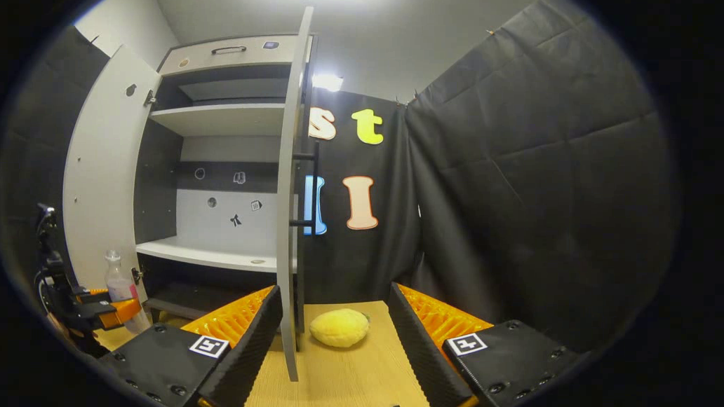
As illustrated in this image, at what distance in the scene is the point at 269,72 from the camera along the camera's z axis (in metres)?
0.510

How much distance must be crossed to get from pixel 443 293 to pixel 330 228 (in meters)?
0.649

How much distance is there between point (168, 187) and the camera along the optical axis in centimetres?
56.9

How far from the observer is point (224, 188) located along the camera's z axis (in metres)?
0.692

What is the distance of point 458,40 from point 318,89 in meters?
1.654

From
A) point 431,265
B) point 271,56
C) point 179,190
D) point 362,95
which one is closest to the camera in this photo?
point 271,56

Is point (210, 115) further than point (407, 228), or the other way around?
point (407, 228)

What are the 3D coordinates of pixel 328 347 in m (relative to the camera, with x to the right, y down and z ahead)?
(-0.088, 0.530, 0.578)

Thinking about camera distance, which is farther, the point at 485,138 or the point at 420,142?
the point at 420,142

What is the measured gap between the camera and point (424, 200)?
110.5 cm

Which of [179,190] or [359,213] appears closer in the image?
[179,190]

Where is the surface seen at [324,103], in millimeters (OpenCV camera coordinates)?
(-209, -674, 1196)

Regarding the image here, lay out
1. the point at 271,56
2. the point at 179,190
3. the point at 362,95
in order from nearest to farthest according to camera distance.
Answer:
the point at 271,56
the point at 179,190
the point at 362,95

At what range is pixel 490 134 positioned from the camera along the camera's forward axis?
69.1 centimetres

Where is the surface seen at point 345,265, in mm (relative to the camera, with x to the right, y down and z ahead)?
(-77, 356, 1087)

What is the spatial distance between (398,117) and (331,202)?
0.766 m

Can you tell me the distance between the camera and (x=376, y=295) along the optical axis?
1.109 meters

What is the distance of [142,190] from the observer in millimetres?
421

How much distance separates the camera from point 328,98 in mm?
1215

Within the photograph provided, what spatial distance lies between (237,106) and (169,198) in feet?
1.553

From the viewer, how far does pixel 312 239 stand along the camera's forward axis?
104.6 centimetres

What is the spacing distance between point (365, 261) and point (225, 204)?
737mm

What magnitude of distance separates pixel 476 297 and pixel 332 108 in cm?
131.2
